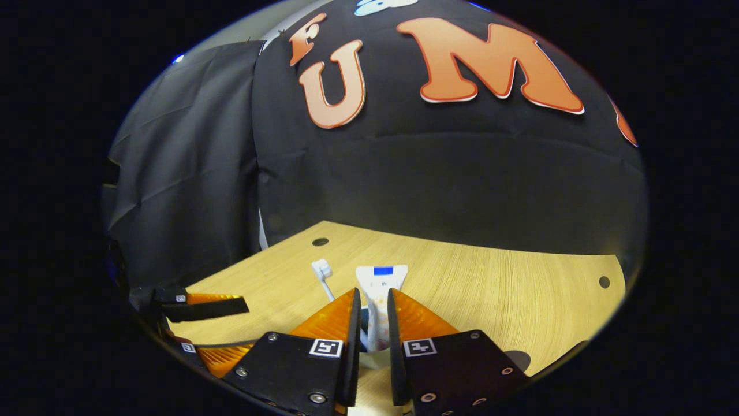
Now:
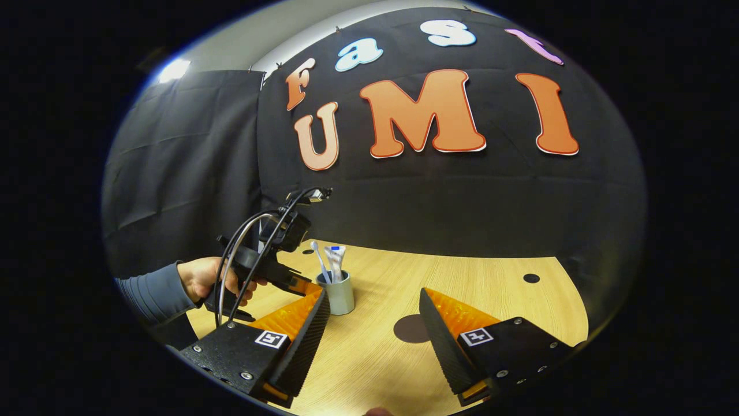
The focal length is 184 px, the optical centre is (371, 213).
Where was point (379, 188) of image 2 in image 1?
[435, 149]
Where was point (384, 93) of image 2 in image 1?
[435, 28]
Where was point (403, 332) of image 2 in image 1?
out of view
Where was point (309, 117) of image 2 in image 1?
[320, 63]
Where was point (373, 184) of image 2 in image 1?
[425, 143]
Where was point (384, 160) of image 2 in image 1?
[443, 106]
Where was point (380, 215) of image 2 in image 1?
[433, 192]
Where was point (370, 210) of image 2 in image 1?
[417, 183]
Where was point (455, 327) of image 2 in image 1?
on the gripper
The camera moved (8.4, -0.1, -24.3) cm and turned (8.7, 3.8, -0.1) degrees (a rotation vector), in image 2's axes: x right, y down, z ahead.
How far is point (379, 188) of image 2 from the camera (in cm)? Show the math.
Same point in image 1: (435, 149)
Lens distortion: too large to triangulate
Depth ≈ 62.9 cm
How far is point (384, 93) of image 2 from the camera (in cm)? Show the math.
Same point in image 1: (435, 28)
Lens distortion: too large to triangulate
Depth ≈ 49.9 cm
